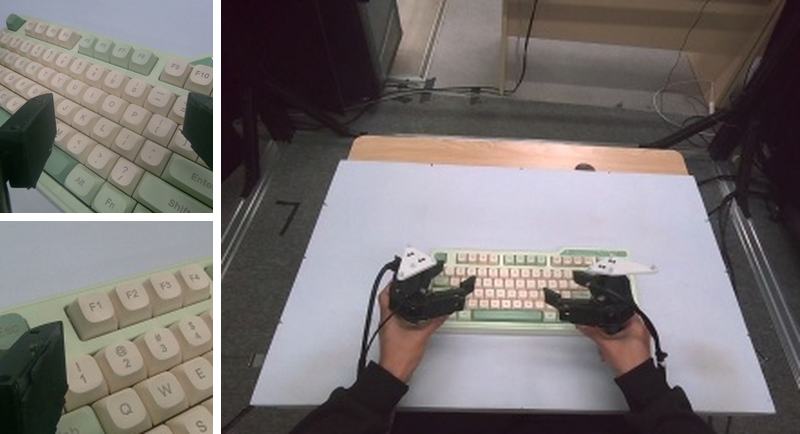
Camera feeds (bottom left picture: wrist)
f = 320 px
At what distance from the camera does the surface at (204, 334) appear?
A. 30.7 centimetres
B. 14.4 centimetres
B
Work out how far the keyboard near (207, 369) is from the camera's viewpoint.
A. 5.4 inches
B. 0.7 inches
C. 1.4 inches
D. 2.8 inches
A
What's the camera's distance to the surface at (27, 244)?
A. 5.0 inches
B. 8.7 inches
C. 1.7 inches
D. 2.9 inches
B
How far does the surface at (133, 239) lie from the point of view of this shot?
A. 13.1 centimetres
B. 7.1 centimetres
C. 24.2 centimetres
C
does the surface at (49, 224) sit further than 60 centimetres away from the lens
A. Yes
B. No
B
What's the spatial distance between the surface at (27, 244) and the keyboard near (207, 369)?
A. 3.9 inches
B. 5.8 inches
B
